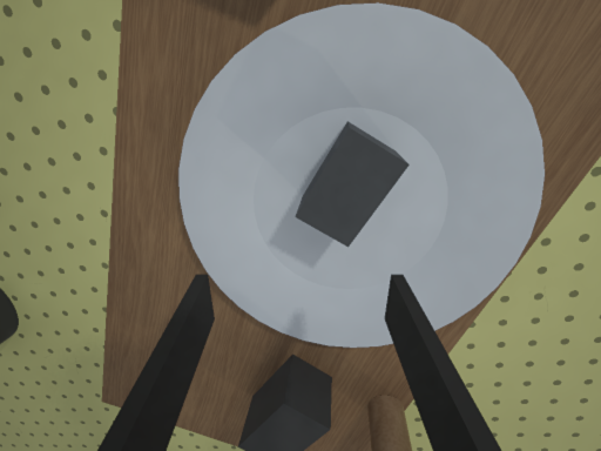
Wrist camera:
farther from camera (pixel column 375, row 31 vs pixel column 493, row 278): pixel column 493, row 278
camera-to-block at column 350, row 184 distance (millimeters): 153
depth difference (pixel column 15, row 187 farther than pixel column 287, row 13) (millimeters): 66
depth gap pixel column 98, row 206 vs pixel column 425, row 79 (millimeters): 69
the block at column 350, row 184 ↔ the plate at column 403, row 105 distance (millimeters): 58
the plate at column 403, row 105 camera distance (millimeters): 167
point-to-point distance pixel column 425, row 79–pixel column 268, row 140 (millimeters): 93
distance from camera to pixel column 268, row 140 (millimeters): 184
